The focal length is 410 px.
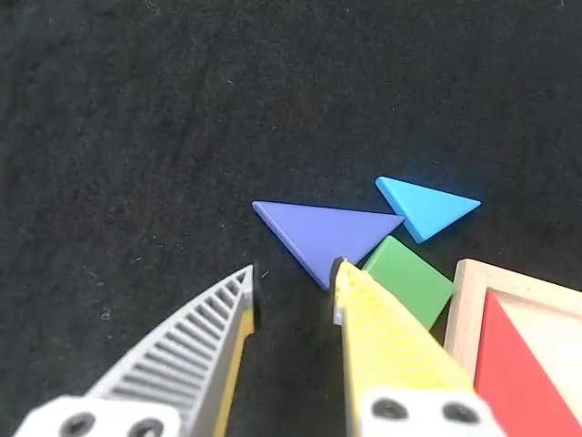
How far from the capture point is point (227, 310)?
4.38 inches

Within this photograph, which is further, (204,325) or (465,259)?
(465,259)

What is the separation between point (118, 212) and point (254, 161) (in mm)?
62

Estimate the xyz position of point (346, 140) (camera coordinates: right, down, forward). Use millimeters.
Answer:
(31, -35, 196)

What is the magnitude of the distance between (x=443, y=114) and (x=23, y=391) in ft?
0.710

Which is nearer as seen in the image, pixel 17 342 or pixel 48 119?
pixel 17 342

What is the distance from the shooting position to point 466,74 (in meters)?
0.213

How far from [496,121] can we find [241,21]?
0.450 ft

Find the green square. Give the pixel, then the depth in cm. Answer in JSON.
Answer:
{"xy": [410, 279], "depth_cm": 17.0}

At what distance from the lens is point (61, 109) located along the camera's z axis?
187mm

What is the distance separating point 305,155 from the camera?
0.629 ft

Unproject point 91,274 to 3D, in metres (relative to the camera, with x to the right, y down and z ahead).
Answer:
(-0.076, 0.024, 0.167)

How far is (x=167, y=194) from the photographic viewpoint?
180 mm

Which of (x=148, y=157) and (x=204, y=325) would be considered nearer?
(x=204, y=325)

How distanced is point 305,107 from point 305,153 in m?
0.024

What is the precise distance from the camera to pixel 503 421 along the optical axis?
0.161 meters

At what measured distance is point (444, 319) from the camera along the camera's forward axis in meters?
0.176

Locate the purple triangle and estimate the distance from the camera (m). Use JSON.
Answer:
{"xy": [327, 232], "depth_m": 0.173}

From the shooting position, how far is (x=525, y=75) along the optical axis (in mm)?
217
